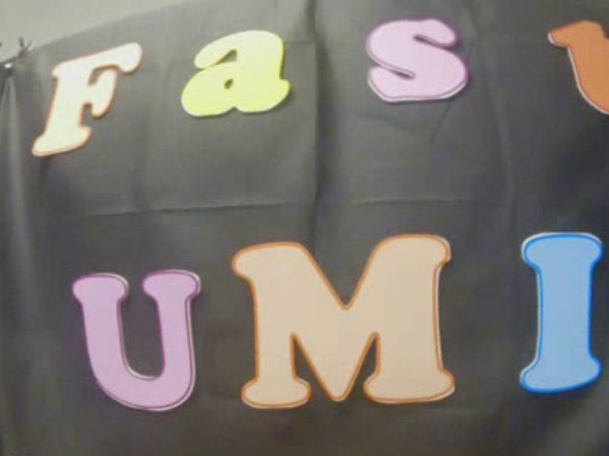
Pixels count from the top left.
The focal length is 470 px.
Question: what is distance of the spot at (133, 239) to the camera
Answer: Approx. 0.854 m

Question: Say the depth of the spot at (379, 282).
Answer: Approx. 0.752 m

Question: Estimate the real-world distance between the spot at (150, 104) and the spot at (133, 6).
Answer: Approx. 0.524 m

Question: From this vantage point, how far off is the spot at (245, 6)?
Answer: Approx. 0.990 m

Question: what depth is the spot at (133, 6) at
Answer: Approx. 1.161 m

